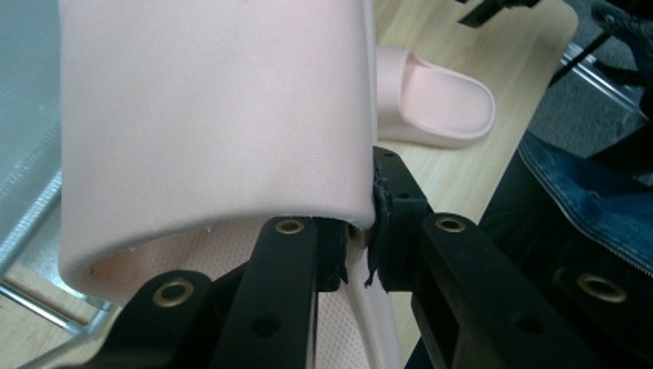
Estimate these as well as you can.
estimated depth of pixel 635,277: 36.0cm
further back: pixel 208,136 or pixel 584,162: pixel 584,162
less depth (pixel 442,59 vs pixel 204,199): pixel 204,199
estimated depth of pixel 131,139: 9.2cm
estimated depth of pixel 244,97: 9.1cm
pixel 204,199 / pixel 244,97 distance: 2.9cm
